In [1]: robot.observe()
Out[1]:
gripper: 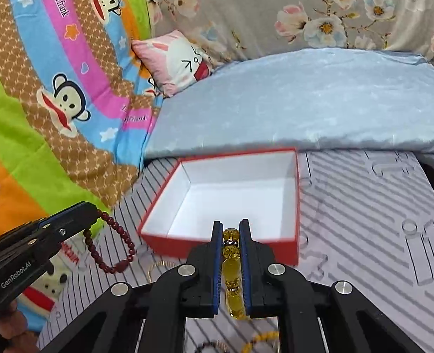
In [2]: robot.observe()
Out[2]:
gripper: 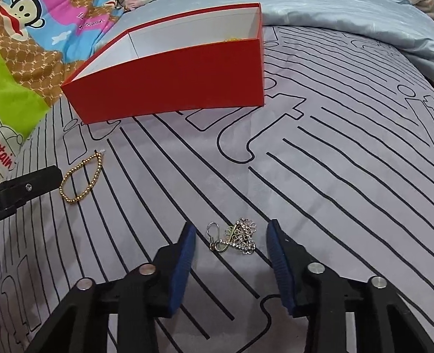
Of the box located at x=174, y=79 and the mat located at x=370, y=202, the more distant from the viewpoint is the box.
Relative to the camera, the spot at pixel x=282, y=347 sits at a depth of eight centimetres.
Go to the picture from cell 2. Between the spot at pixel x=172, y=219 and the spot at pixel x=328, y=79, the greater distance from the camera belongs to the spot at pixel x=328, y=79.
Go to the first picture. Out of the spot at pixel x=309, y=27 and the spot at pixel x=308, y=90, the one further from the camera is the spot at pixel x=309, y=27.
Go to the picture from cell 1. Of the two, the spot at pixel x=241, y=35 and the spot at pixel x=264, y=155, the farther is the spot at pixel x=241, y=35.
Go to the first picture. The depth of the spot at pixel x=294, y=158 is thirty-five centimetres.
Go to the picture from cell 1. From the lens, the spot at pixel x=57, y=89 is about forty-eight centimetres away.
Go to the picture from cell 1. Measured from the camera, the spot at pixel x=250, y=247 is nine centimetres away.
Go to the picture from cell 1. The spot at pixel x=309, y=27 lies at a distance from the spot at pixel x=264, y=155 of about ninety-one centimetres.
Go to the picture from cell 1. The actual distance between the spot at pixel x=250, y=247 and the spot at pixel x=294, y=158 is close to twenty-nine centimetres.
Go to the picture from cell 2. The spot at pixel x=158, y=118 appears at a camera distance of twenty-one centimetres.
